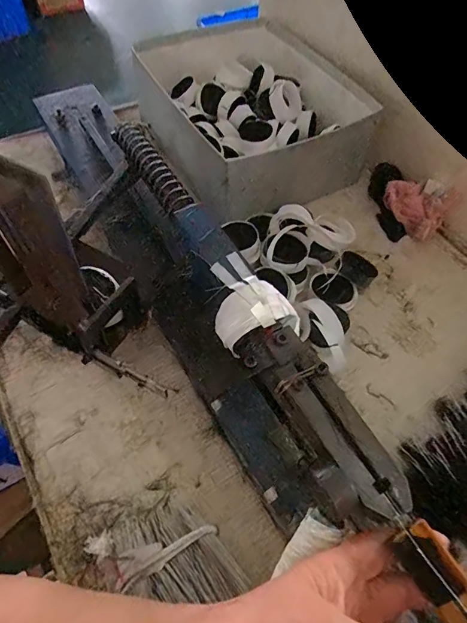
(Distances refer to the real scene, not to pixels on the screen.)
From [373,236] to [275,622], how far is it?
504 millimetres

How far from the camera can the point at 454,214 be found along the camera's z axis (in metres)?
0.743

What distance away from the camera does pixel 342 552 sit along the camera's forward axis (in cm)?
24.5

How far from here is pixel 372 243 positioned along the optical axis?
0.586 metres

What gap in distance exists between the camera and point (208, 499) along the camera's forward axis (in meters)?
0.386

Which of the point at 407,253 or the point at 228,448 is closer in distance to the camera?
the point at 228,448

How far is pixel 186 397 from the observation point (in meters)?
0.439

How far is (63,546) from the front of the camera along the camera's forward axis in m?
0.361

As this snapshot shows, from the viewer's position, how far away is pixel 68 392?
17.14 inches

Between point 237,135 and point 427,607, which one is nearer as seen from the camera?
point 427,607

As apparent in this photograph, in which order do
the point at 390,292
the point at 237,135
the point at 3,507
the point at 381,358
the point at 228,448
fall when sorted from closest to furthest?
1. the point at 228,448
2. the point at 381,358
3. the point at 390,292
4. the point at 237,135
5. the point at 3,507

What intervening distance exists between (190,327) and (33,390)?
17.9 cm

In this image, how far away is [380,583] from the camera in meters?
0.247

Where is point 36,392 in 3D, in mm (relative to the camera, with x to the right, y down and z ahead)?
(-209, 86, 435)

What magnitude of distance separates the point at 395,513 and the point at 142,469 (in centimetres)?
24.3

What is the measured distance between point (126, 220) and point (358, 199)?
13.83 inches

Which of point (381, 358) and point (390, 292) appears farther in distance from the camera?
point (390, 292)

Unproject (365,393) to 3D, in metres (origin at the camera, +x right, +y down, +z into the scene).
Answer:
(0.147, 0.091, 0.454)

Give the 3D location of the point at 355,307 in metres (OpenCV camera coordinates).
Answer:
(0.154, -0.006, 0.513)

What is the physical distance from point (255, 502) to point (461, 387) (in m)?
0.262

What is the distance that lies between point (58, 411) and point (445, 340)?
1.472 ft

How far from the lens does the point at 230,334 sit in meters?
0.318

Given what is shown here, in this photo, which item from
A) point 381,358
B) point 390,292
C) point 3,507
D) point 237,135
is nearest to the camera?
point 381,358
